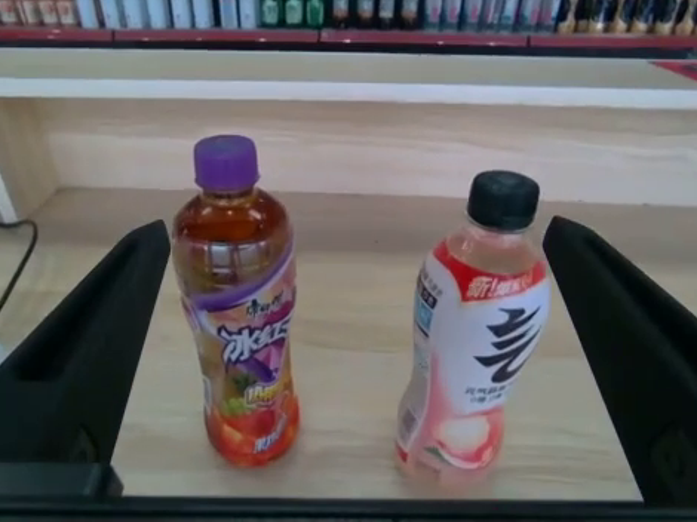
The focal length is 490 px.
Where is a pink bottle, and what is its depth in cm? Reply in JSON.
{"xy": [475, 328], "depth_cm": 23.3}
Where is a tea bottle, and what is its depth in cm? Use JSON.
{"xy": [240, 300], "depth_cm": 23.3}
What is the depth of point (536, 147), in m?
0.607
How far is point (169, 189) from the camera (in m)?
0.653
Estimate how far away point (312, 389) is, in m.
0.393
